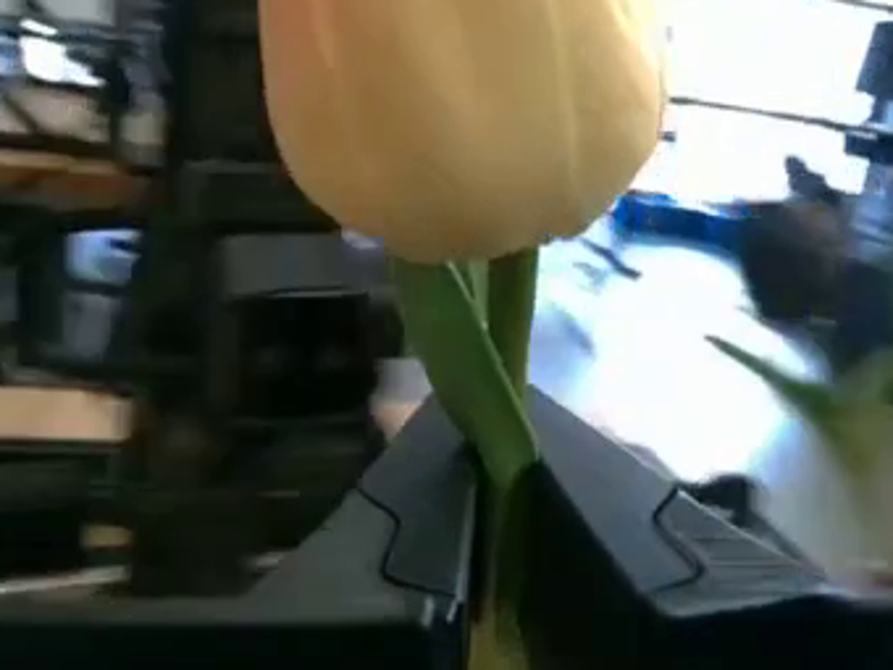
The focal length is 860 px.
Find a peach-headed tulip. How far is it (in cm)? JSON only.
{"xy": [463, 82], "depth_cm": 7.8}
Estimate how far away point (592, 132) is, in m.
0.081
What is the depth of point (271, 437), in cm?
24.7
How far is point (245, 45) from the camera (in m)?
0.350
